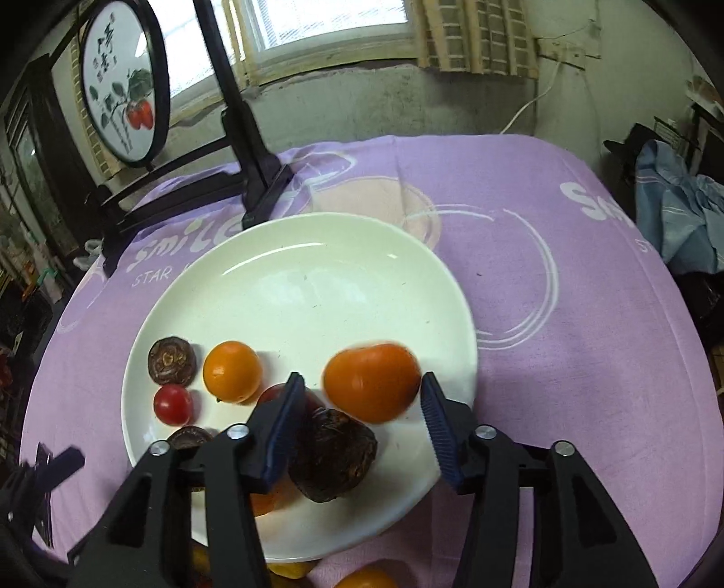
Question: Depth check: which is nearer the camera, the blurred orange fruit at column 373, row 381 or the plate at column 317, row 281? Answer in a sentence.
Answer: The blurred orange fruit is nearer the lens.

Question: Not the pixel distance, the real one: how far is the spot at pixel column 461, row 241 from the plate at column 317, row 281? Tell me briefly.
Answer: Straight line: 12.1 centimeters.

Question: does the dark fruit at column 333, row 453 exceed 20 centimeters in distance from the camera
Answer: No

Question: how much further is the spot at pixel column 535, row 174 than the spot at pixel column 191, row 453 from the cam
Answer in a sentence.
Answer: The spot at pixel column 535, row 174 sits 18.9 centimeters further back.

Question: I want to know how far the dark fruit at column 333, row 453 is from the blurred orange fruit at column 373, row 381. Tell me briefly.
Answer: roughly 3.7 centimeters

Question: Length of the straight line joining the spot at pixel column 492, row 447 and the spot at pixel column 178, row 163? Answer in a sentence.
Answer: I get 41.6 centimeters.

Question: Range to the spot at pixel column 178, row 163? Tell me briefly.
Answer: 27.1 centimeters or so.

